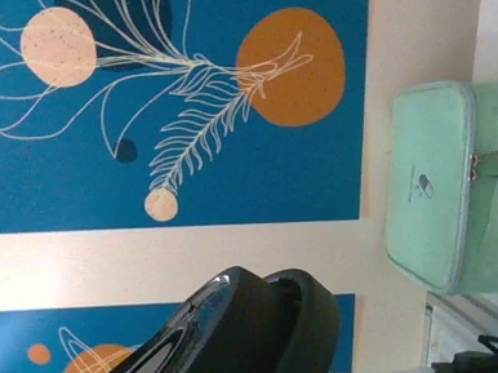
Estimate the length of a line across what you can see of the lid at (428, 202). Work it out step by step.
Physical size ~ 24.8 cm
Edge pixels: (424, 283), (436, 84)
Apparent size = sqrt((436 - 424)**2 + (283 - 84)**2) = 199 px
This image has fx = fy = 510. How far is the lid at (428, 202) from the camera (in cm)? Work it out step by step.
Distance = focal length * physical size / apparent size = 510 * 24.8 / 199 = 63.6 cm
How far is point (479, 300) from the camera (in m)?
0.696
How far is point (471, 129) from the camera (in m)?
0.543
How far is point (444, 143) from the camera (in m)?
0.595
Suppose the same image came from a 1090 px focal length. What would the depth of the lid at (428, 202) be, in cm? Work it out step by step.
Distance = focal length * physical size / apparent size = 1090 * 24.8 / 199 = 135.8 cm
